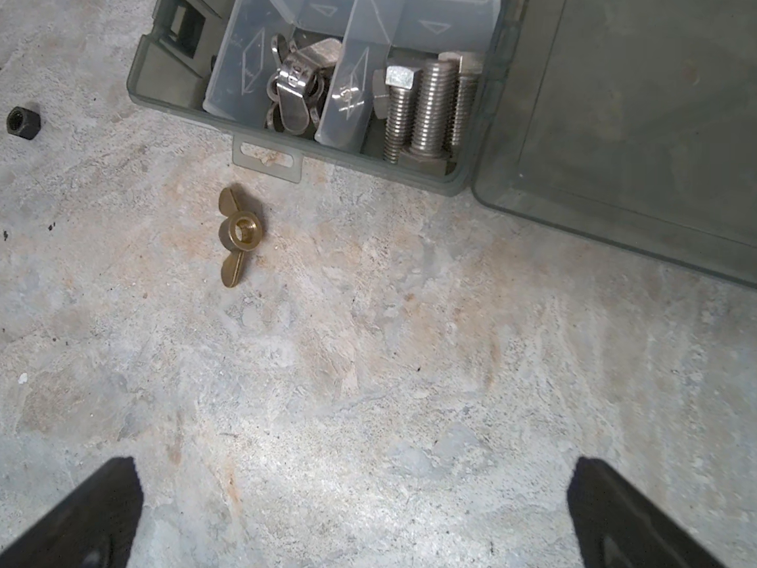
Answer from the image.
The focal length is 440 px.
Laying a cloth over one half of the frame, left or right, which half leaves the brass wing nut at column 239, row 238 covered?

left

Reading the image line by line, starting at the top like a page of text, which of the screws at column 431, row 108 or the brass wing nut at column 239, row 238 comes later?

the brass wing nut

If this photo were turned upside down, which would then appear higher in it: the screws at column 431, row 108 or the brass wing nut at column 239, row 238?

the brass wing nut

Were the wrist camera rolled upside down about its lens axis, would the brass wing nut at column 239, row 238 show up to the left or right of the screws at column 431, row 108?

right

